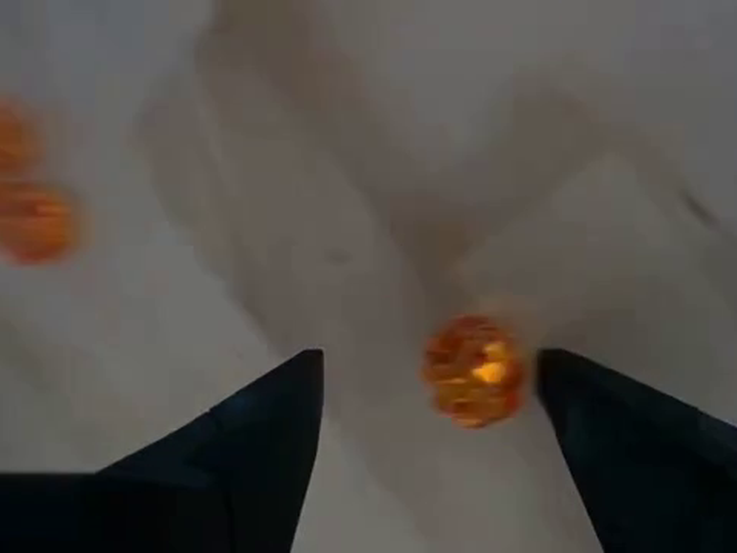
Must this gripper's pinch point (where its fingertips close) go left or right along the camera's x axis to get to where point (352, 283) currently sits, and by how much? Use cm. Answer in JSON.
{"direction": "left", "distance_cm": 2.0}

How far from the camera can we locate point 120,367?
0.149 m

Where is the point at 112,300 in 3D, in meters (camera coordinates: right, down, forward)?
(-0.071, 0.007, 0.143)

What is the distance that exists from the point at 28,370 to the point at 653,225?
0.183m

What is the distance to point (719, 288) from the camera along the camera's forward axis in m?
0.087

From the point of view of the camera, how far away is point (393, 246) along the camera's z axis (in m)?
0.108

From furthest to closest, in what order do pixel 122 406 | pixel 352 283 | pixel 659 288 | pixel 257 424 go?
pixel 122 406
pixel 352 283
pixel 659 288
pixel 257 424

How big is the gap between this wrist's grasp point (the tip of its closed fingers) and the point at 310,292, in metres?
0.035

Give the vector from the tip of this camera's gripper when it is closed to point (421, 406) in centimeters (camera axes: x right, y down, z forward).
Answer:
(-0.4, 1.1, 0.6)

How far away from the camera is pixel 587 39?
86 mm

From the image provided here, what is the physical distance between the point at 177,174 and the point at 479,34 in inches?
3.06

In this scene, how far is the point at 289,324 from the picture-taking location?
123 millimetres

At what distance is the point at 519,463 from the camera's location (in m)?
0.109

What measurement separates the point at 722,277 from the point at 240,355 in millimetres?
108

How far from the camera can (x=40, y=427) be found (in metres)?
0.170

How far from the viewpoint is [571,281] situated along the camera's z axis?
3.78 inches

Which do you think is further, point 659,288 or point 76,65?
point 76,65

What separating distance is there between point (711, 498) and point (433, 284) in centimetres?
6.1

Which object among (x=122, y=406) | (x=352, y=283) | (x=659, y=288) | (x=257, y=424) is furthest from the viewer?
(x=122, y=406)

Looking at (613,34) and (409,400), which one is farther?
(409,400)

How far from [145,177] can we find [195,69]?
0.031 metres

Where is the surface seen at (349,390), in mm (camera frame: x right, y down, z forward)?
(-4, 28, 121)

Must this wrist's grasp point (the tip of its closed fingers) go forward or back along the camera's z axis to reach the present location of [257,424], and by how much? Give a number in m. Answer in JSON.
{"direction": "back", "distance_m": 0.038}

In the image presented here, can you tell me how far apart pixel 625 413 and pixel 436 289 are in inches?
1.74

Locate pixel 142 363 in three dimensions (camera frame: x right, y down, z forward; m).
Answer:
(-0.064, 0.025, 0.145)

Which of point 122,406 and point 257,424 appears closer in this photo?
point 257,424

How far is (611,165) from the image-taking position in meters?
0.089
